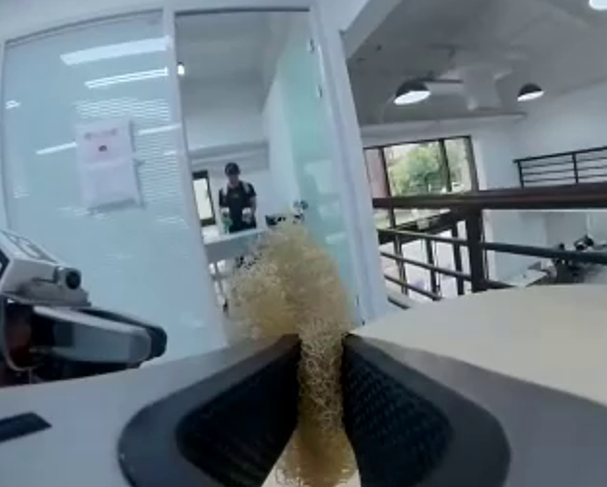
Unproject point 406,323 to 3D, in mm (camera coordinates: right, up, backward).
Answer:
(259, -210, -726)

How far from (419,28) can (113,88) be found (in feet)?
13.84

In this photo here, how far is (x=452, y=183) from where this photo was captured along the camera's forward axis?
5.70 meters

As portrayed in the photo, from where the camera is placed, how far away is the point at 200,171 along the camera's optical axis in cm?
394.2

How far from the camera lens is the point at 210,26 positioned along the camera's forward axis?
1.57 meters

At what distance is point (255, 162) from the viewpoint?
13.470ft

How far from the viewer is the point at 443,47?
4012 mm

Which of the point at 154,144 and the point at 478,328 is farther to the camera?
the point at 154,144

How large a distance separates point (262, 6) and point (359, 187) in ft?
4.27

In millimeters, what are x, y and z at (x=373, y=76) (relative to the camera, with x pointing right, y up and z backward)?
(1097, 2615, -4024)

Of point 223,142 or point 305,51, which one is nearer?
point 305,51

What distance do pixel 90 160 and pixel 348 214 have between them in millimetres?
1506

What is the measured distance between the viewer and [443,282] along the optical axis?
19.149ft

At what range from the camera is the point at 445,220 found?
18.552 feet

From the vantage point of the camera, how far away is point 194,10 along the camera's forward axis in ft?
4.39

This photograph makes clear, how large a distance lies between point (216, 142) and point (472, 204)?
11.751 feet

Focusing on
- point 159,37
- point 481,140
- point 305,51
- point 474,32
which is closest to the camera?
point 159,37
